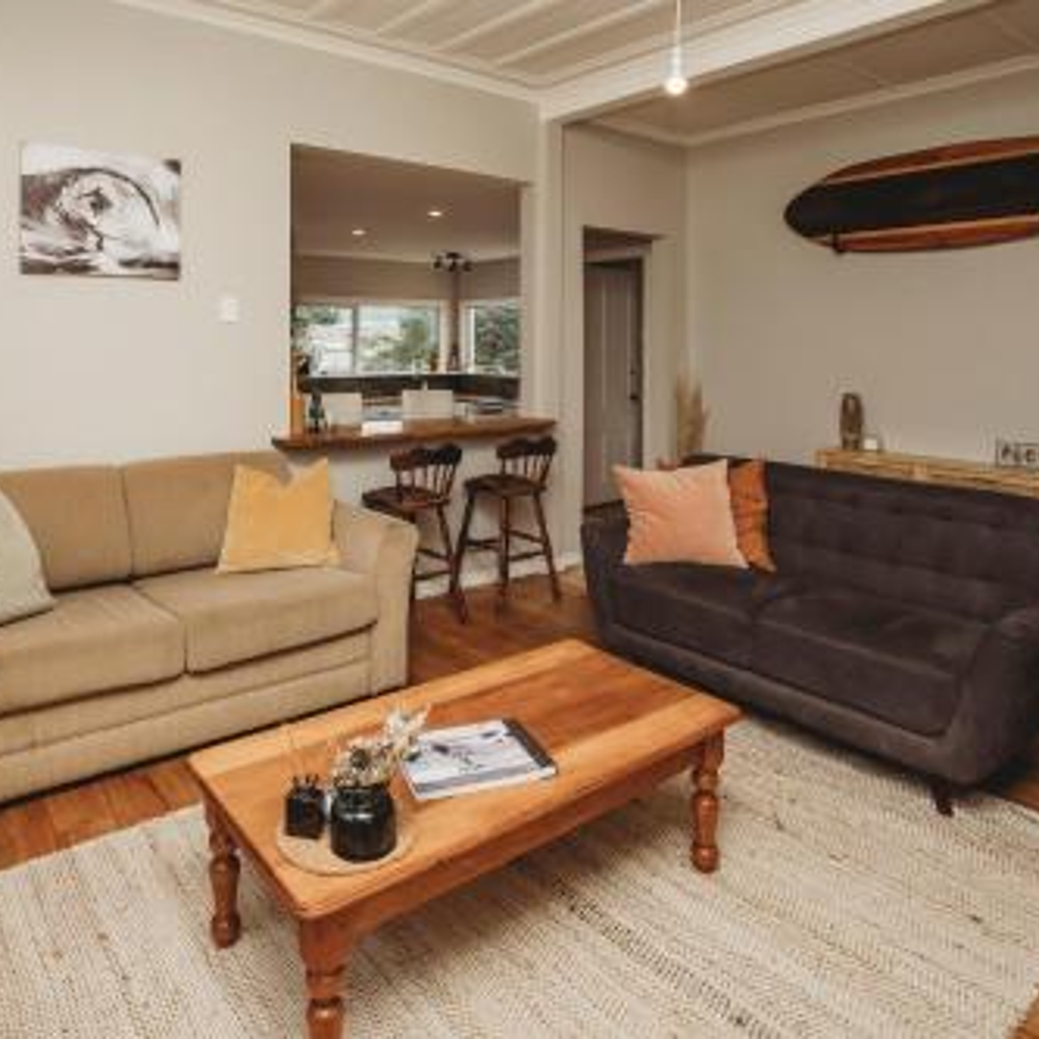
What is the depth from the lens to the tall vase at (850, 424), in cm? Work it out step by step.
Edge pixels: (851, 391), (851, 450)
Real span across the view ≈ 32.9 cm
Span in the image = 450 - 391 = 59 px
Focal length ≈ 890 px
Distance = focal length · real span / span in the image = 890 · 32.9 / 59 = 496.3 cm
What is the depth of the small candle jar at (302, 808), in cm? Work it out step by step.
Edge pixels: (305, 776), (305, 839)
Real span across the view ≈ 11.6 cm
Span in the image = 839 - 776 = 63 px
Distance = focal length · real span / span in the image = 890 · 11.6 / 63 = 163.9 cm
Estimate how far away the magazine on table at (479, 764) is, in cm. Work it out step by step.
Edge pixels: (404, 776), (544, 749)
Real span across the view ≈ 30.9 cm
Span in the image = √((544 - 404)² + (776 - 749)²) = 143 px
Distance = focal length · real span / span in the image = 890 · 30.9 / 143 = 192.3 cm
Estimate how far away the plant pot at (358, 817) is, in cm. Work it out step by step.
Edge pixels: (358, 783), (358, 863)
Real span across the view ≈ 14.4 cm
Span in the image = 863 - 783 = 80 px
Distance = focal length · real span / span in the image = 890 · 14.4 / 80 = 160.2 cm
